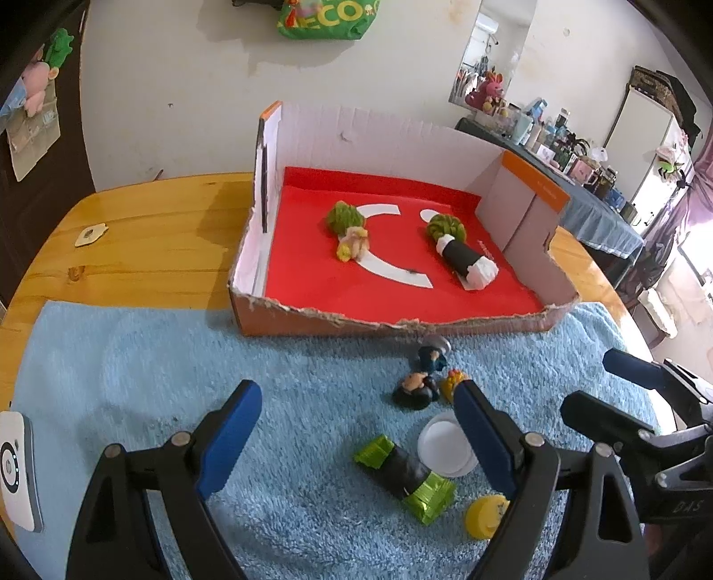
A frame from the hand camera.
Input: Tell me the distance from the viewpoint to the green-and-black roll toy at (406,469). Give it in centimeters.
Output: approx. 12.7 centimeters
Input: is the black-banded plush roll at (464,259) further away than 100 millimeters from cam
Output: yes
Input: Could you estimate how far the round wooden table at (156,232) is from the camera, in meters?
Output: approx. 0.228 meters
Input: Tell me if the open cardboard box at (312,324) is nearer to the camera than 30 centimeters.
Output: yes
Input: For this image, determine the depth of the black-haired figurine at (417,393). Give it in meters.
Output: approx. 0.155 meters
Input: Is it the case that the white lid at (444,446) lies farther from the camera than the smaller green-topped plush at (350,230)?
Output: no
